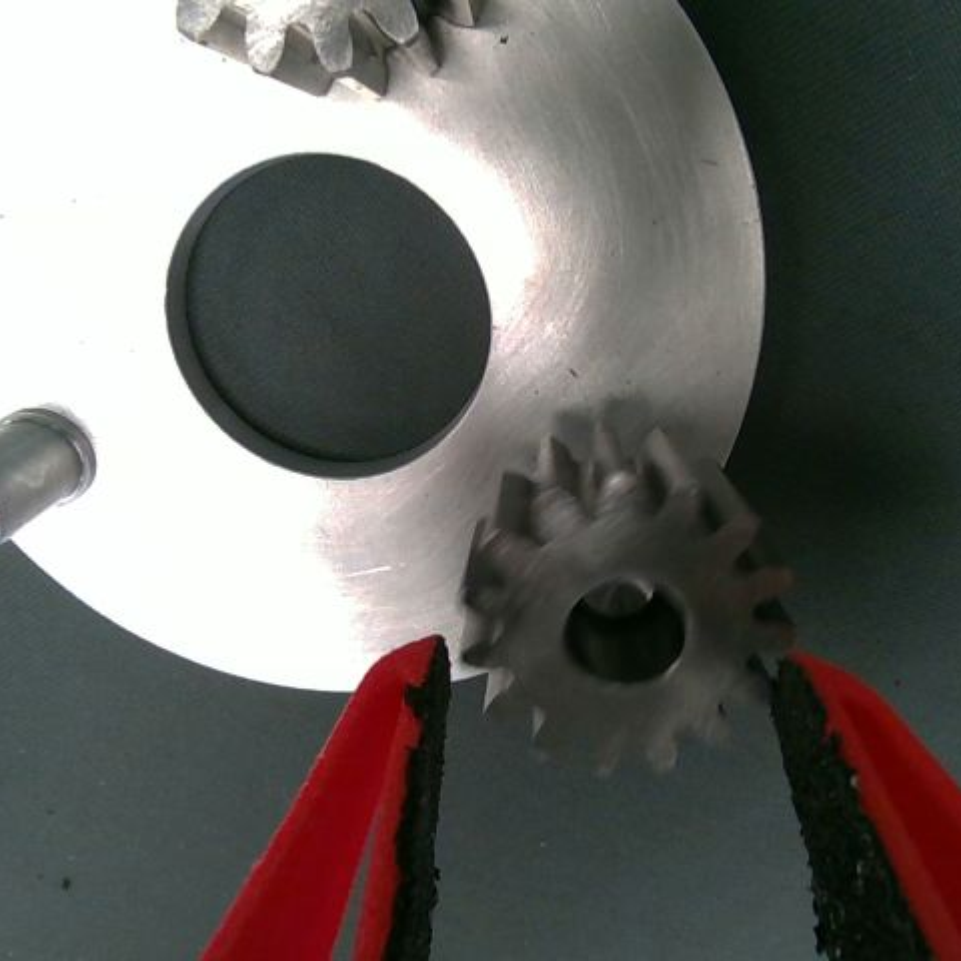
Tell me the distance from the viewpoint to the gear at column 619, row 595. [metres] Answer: 0.101
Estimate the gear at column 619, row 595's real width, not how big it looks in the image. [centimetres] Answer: 4.0
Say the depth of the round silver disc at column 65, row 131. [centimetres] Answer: 10.7
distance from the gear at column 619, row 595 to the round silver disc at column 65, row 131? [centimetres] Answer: 9.9
